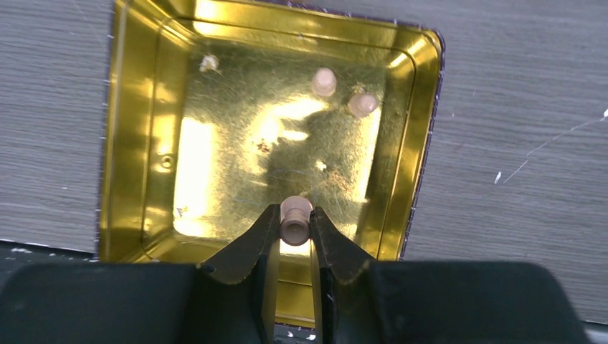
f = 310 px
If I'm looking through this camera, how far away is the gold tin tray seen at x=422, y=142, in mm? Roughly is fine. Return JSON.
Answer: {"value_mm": 166}
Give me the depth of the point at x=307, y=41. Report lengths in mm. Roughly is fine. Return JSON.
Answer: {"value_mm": 199}
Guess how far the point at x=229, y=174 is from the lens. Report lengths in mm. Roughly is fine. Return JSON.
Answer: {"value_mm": 216}
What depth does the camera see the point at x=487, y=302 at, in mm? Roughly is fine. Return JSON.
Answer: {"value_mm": 31}
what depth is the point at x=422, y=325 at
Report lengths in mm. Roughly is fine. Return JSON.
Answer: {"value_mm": 30}
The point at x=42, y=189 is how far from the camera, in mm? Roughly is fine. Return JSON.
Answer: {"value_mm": 225}
